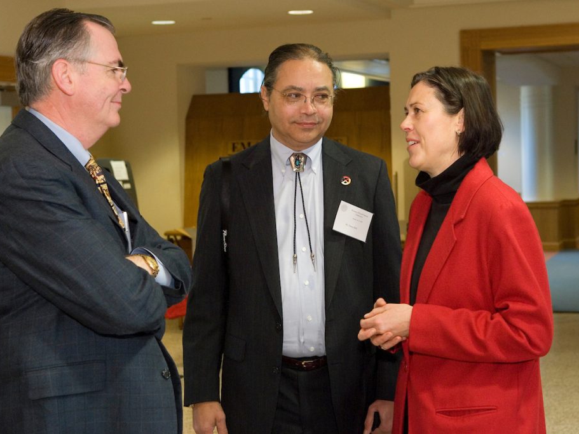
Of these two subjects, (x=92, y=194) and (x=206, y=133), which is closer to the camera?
(x=92, y=194)

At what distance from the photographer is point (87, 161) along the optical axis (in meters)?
1.85

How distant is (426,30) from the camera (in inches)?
312

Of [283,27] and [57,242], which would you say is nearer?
[57,242]

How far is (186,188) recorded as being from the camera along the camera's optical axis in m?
8.93

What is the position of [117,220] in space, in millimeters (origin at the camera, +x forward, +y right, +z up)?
(1841, -406, -9)

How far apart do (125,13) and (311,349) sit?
210 inches

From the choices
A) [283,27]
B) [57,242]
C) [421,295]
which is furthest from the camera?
[283,27]

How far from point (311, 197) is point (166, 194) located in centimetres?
661

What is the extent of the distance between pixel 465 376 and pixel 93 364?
0.92 m

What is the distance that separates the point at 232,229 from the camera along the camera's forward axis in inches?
97.2

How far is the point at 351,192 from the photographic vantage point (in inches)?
98.0

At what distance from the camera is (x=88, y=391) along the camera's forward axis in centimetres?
170

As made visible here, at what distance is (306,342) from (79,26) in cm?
114

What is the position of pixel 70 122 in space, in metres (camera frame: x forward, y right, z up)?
(1.81, -0.51, 0.22)

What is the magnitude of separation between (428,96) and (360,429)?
1.06 m

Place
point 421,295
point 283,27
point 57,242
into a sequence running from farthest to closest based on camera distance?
point 283,27, point 421,295, point 57,242

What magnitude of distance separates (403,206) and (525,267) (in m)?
6.40

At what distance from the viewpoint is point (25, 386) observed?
1.66 metres

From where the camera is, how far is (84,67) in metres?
1.80

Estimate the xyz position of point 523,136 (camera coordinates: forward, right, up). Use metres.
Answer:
(15.23, 4.53, 1.55)

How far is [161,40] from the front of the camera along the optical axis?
8766 millimetres
